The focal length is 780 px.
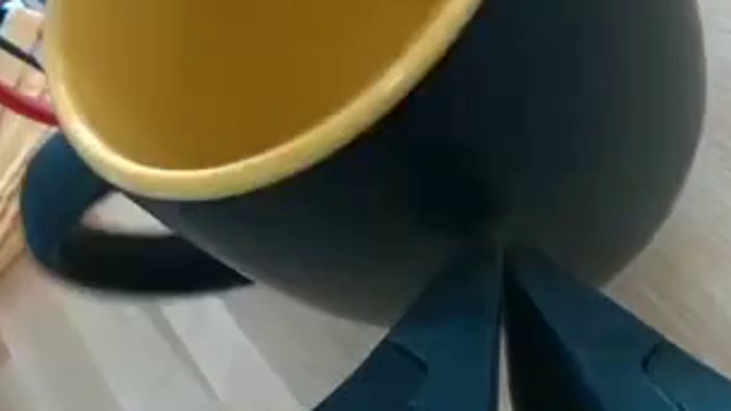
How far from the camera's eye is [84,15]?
0.144 metres

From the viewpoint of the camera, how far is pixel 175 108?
0.149 metres

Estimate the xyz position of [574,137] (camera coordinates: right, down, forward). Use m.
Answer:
(0.031, -0.010, 0.111)

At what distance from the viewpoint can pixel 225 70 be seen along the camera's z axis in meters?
0.158

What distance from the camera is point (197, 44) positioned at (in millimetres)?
157

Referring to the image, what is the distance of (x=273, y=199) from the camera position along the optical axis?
4.11 inches

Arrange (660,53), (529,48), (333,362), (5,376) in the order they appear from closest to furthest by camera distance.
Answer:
1. (529,48)
2. (660,53)
3. (333,362)
4. (5,376)

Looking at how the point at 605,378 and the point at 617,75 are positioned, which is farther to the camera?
the point at 617,75

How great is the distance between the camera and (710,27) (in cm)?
34.5

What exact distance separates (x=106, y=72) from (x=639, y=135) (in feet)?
0.305

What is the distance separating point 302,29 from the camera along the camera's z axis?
0.164 meters

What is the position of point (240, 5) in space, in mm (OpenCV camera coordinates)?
(-25, -41, 161)

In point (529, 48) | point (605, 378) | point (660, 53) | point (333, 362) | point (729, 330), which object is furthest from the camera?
point (333, 362)

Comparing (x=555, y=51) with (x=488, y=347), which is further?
(x=555, y=51)

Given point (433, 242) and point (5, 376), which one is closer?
point (433, 242)

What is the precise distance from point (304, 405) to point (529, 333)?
1.011 feet

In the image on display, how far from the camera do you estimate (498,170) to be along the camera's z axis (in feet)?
0.349

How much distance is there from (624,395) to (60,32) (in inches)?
4.54

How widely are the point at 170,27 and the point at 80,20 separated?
0.018 m

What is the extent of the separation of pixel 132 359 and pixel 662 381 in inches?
16.20

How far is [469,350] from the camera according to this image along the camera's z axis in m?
0.074

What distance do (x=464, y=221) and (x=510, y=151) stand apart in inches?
0.47

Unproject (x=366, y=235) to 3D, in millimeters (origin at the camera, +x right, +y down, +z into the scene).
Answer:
(0, 4, 110)
